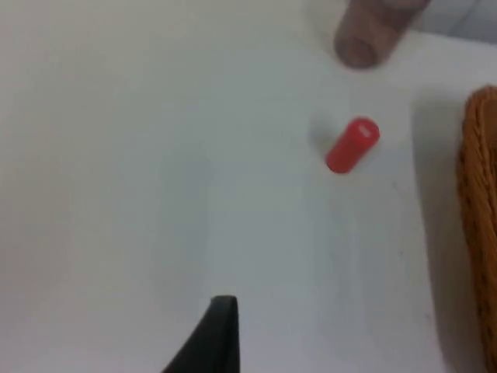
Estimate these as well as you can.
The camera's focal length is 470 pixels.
Tapping the red cylinder @ (359, 137) on its left edge sends it which way, away from the centre or toward the centre of the image? Answer in JSON. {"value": "away from the centre"}
What sign is the basket @ (477, 165)'s horizontal offset from centre if rightward counts as positive, positive or negative? Answer in JSON. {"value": "positive"}
Measured horizontally, which side edge of the photo is a shorter distance from the basket @ (477, 165): right or left? Answer in JSON. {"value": "right"}
If this photo were mirrored left to right, would the red cylinder @ (359, 137) end up on the right half? Answer in JSON. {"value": "no"}
